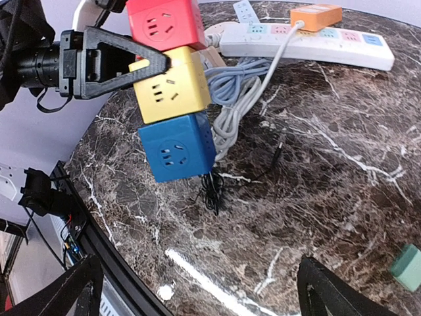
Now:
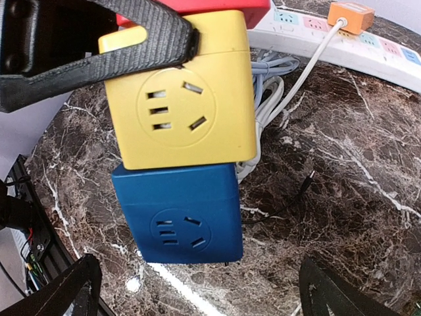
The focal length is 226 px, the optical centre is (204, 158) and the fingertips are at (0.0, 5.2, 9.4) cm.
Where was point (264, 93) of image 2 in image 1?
[246, 90]
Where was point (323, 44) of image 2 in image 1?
[283, 44]
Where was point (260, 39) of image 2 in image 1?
[236, 49]
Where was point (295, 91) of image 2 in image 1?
[265, 85]
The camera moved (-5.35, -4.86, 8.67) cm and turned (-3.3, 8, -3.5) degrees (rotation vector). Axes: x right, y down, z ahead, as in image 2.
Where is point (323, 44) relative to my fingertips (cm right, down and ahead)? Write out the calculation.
In image 1: (283, 44)
Lens distortion: too large to triangulate
Depth ≈ 22.0 cm
Right of the camera ≈ 14.2 cm
Down from the camera ≈ -13.6 cm
Offset = (right, down, depth) - fingertips = (14.2, -13.6, 22.0) - (0.0, 5.2, 9.4) = (14.2, -18.8, 12.6) cm
Between the fingers? no
